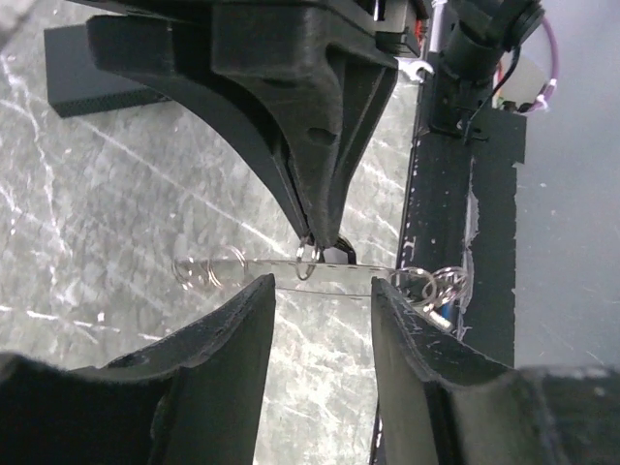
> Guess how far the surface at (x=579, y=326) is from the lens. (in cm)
38.6 centimeters
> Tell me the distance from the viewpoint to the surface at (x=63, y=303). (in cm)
38.5 centimeters
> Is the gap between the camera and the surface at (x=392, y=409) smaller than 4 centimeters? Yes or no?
no
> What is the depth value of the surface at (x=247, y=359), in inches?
4.2 inches
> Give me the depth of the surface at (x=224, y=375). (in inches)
3.4 inches
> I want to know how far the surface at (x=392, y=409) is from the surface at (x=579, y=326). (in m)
0.384 meters
